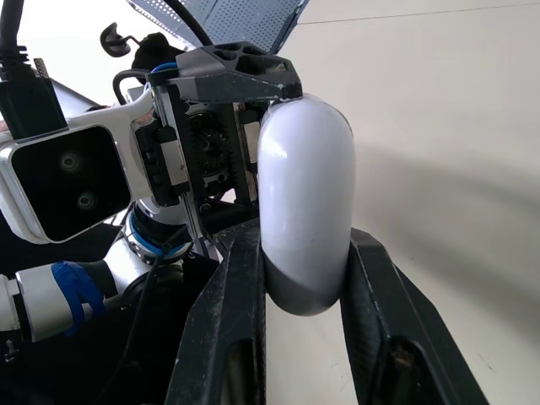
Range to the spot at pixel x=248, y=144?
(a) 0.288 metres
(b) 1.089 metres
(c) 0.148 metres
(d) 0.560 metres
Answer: (c) 0.148 metres
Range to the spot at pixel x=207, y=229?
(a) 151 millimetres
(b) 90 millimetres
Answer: (a) 151 millimetres
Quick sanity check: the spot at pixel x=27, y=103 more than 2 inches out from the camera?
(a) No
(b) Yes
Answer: (b) Yes
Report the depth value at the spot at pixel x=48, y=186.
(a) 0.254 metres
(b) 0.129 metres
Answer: (b) 0.129 metres
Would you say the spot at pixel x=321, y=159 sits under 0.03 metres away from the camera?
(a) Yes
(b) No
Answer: (b) No
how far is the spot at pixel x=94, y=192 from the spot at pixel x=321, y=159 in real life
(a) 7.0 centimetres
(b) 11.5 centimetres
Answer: (b) 11.5 centimetres
